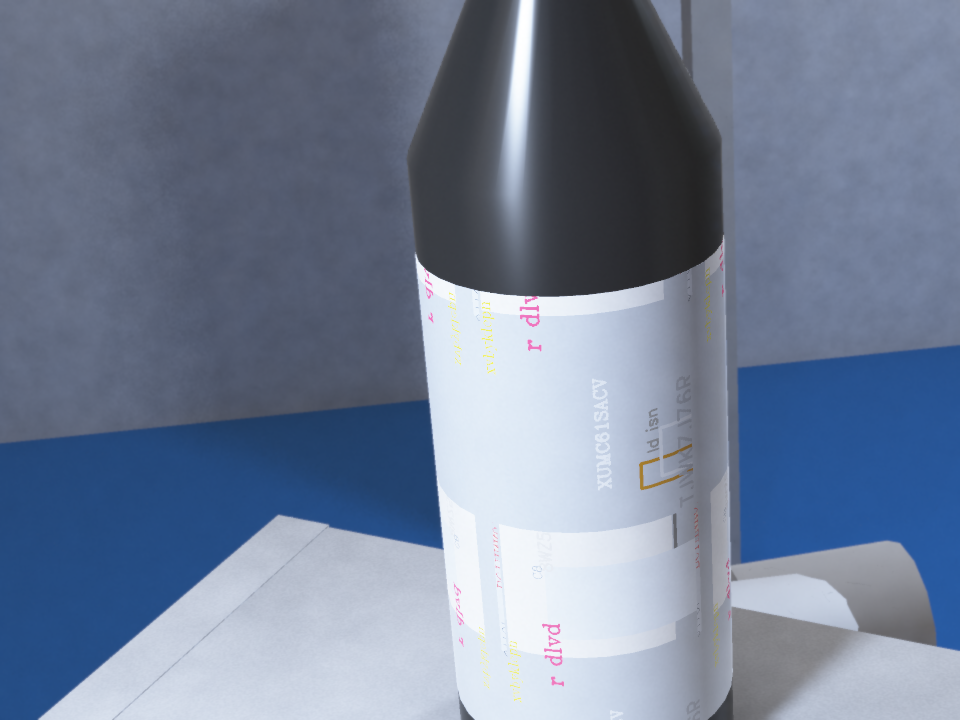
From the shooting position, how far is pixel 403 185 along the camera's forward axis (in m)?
3.729

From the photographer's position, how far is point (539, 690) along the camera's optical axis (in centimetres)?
38.3

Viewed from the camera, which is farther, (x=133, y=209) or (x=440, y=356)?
(x=133, y=209)

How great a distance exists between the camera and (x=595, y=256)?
33.9 centimetres

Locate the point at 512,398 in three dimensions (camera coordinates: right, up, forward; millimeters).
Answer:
(7, -8, 354)

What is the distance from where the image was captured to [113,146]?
3645 mm

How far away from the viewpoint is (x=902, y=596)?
1.038 metres

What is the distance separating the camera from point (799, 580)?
102.8 cm

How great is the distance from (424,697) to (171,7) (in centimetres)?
325.9

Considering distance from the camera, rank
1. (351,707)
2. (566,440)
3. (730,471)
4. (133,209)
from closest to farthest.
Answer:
(566,440) < (351,707) < (730,471) < (133,209)

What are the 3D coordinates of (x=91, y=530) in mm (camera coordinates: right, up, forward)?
(-775, -340, 3495)

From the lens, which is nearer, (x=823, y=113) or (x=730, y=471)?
(x=730, y=471)

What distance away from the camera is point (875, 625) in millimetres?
1032

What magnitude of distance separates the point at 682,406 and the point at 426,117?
0.079 meters

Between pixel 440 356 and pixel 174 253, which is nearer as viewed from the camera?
pixel 440 356

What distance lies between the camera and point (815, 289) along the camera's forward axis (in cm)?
390.3

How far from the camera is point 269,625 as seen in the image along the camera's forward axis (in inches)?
18.66

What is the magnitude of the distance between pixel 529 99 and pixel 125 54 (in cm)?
336.6

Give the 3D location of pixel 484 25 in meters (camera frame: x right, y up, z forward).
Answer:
(0.001, 0.065, 0.341)

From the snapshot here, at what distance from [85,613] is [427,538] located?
652mm

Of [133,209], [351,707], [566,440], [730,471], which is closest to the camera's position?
[566,440]

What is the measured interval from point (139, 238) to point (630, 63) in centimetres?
348.1

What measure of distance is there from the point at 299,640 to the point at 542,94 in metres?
0.191
